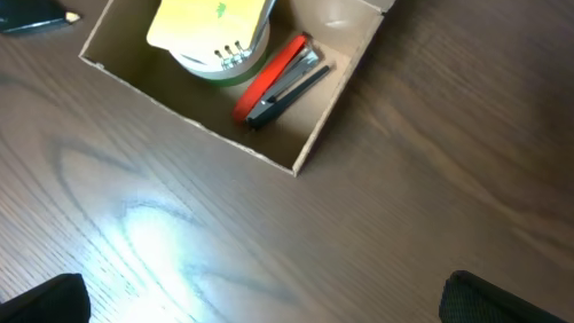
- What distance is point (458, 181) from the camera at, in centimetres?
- 36.3 centimetres
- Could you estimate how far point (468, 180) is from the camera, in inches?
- 14.3 inches
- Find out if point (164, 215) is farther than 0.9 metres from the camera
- no
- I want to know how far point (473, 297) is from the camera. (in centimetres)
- 8.4 centimetres
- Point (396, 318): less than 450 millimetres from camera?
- yes
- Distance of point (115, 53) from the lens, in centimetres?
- 31.4 centimetres
